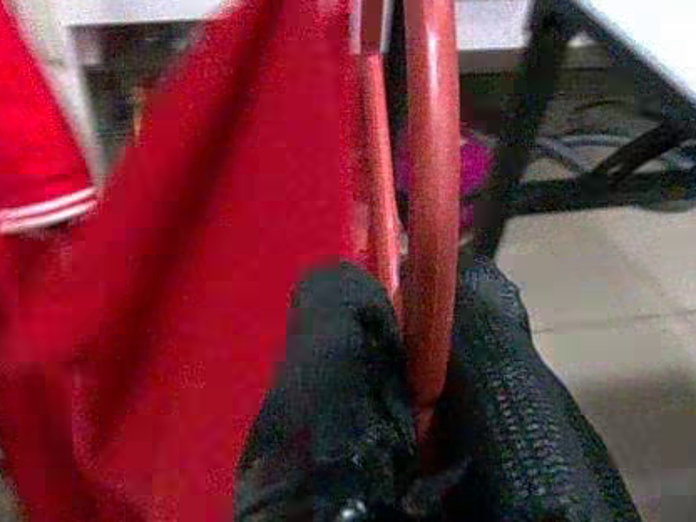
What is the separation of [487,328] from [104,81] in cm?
97.1

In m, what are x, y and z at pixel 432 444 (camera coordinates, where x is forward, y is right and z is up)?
(0.068, 0.008, -0.018)

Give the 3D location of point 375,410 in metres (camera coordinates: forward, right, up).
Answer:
(0.062, 0.003, -0.014)

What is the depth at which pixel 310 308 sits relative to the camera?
76 millimetres

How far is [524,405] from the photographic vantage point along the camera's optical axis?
6.3 centimetres

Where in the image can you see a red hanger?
[427, 111]

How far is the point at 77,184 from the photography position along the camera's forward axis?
0.33 metres

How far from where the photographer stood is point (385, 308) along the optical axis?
75 millimetres

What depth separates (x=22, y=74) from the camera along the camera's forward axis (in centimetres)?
30.0

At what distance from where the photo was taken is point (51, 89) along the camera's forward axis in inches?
12.34

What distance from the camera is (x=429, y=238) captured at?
6.3 centimetres

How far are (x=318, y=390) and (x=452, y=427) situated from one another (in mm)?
13

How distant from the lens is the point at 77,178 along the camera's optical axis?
328 mm

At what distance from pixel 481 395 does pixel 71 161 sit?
305 mm

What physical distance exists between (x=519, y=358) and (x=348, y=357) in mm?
17
